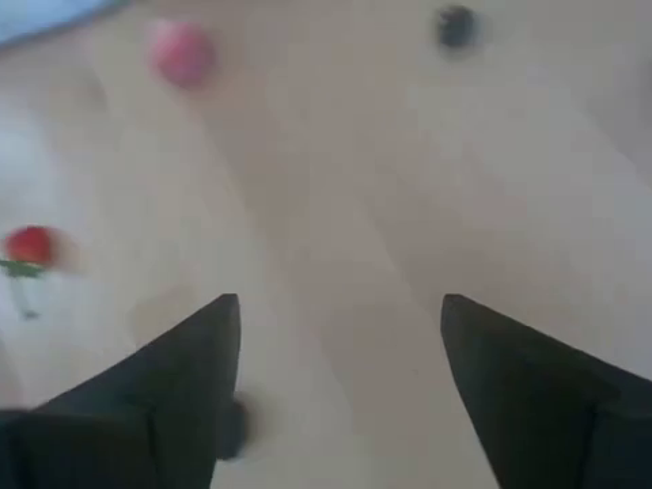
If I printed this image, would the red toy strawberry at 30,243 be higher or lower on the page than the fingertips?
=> Higher.
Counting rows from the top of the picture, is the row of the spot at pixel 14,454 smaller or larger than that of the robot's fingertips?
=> Larger.
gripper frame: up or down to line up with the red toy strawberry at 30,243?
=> Down.
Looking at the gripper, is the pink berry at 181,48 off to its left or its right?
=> Left.
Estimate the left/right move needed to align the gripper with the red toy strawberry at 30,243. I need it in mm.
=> 178 mm to the left.
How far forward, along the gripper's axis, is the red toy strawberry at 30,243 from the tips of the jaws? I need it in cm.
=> 14.8 cm.
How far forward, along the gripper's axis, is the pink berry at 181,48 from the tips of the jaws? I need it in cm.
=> 14.8 cm.
